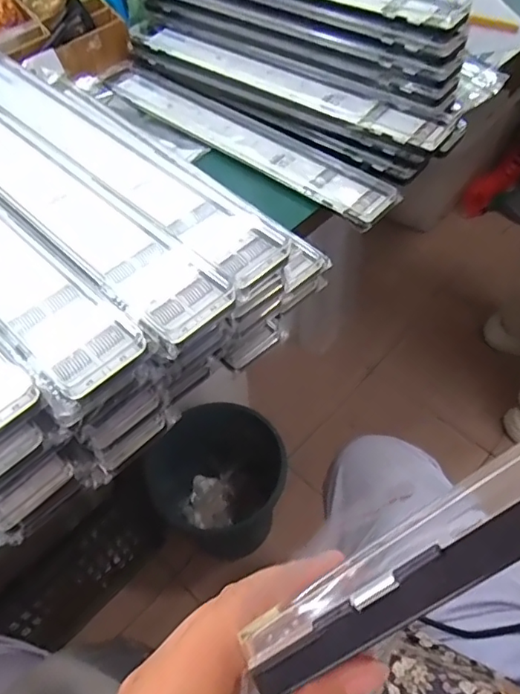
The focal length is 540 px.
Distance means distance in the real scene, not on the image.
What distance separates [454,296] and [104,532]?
3.082 ft

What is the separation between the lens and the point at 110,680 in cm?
47.0

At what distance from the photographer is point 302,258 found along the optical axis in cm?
50.6

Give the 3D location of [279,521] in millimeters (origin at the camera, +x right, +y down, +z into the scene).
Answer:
(40, 354, 1096)

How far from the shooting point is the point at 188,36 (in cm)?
71.7

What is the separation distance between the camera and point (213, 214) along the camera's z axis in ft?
1.40

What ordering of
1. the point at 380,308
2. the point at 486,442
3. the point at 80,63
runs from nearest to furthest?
the point at 80,63 → the point at 486,442 → the point at 380,308

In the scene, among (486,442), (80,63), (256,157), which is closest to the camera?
(256,157)

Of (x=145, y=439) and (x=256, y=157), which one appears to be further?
(x=256, y=157)

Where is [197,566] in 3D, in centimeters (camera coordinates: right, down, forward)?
(-12.0, 42.1, 103.8)

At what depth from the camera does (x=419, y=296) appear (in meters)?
1.33

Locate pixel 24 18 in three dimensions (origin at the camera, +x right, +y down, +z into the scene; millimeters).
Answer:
(-307, -427, 705)

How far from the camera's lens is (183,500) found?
101.4cm

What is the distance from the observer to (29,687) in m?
0.42

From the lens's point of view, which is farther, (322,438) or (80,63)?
(322,438)

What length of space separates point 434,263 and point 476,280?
0.10 meters

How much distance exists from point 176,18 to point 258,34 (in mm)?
136

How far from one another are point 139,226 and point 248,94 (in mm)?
361

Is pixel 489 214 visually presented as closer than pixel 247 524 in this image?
No

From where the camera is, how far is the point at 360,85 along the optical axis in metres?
0.61

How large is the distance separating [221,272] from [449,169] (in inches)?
48.39

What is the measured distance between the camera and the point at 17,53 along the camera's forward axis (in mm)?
698

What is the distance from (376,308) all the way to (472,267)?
26.5 centimetres
